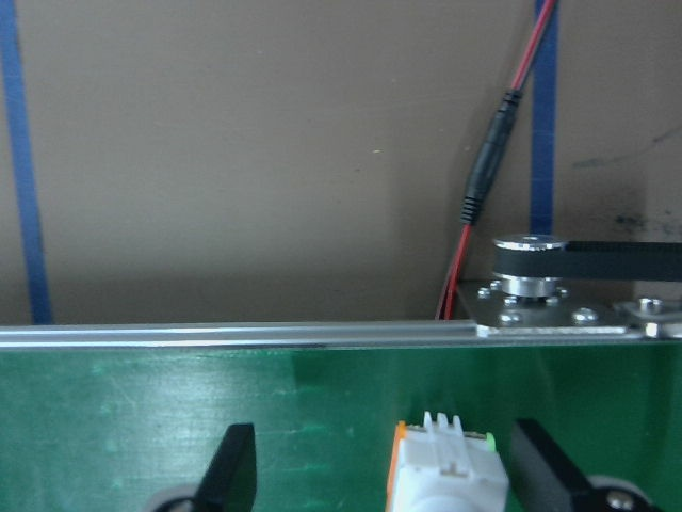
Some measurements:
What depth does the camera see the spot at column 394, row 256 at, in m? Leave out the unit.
0.231
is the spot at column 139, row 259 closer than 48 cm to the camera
Yes.
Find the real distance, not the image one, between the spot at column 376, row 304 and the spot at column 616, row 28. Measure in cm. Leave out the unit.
15.9
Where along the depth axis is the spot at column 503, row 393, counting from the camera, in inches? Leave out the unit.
6.6
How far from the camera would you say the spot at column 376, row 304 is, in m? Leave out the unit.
0.235
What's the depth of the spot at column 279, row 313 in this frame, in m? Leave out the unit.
0.239
